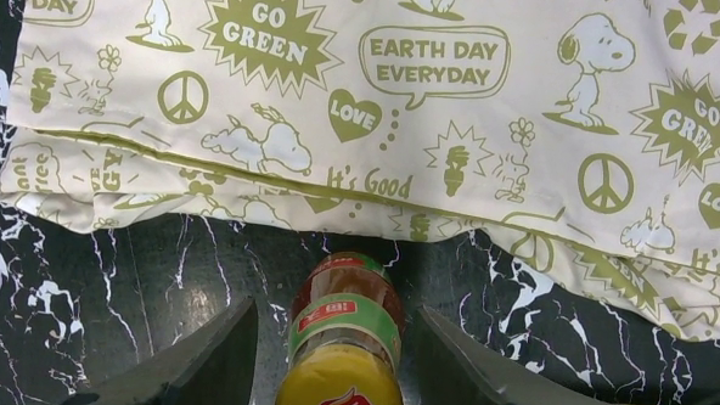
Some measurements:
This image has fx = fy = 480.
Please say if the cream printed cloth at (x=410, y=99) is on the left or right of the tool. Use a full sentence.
With respect to the fingers, the cream printed cloth is located on the right.
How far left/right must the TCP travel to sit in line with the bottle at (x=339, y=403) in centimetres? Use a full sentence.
The side-to-side move that centers the gripper on the bottle at (x=339, y=403) is 0.3 cm right.
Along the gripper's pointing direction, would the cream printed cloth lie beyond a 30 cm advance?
no
